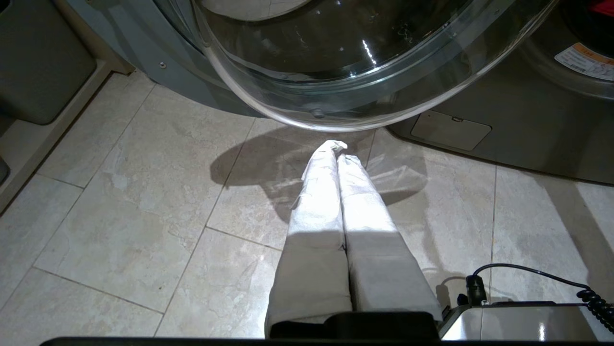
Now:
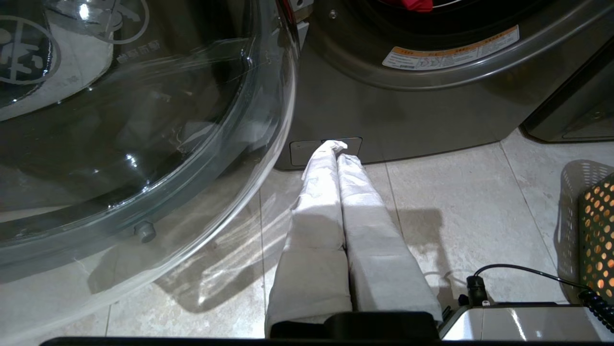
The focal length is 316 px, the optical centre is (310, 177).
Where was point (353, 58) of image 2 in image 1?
[532, 41]
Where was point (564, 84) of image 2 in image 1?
out of view
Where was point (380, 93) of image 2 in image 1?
[538, 86]
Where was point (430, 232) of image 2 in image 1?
[522, 243]
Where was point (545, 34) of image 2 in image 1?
out of view
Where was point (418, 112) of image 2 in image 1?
[562, 120]
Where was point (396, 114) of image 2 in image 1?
[541, 114]
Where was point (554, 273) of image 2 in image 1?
out of view
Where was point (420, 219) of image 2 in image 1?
[515, 228]
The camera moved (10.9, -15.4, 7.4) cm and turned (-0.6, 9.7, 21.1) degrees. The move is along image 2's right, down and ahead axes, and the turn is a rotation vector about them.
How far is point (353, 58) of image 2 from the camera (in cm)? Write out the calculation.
Same point in image 1: (532, 41)
Lens distortion: small
Corrected for the turn = (532, 41) rotated by (0.6, -9.7, -21.1) degrees = (405, -8)
Shift in y = -8 - 58 = -66 px
Pixels from centre = -8 - 177 = -185 px
Depth = (focal length * move down - pixels from centre * move ahead) / shift = (316 * (-15.4) - (-185) * 7.4) / (-66) = (-4866.4 - (-1369)) / (-66) = -3497.4 / (-66) = 53.0 cm
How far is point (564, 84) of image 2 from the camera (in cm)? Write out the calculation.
Same point in image 1: out of view, so can't triangulate
Depth ~ 72.0 cm
